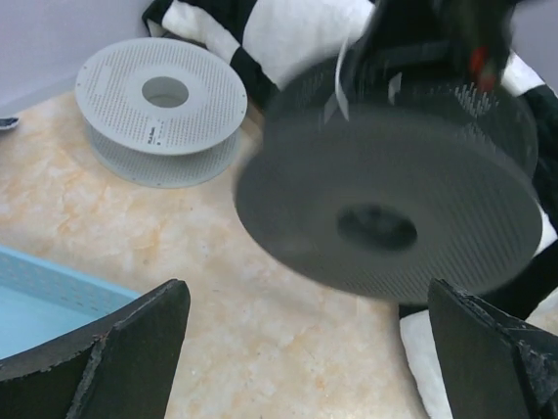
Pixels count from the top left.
Input: To drag the blue basket seen at <12, 301> toward the middle of the image, which side of it do you hold, right or left?
[a] right [b] left
Output: a
Input: If the blue basket seen at <12, 301> must leave the photo by the nearest side, which way does it travel, left or right?
[a] right [b] left
Output: b
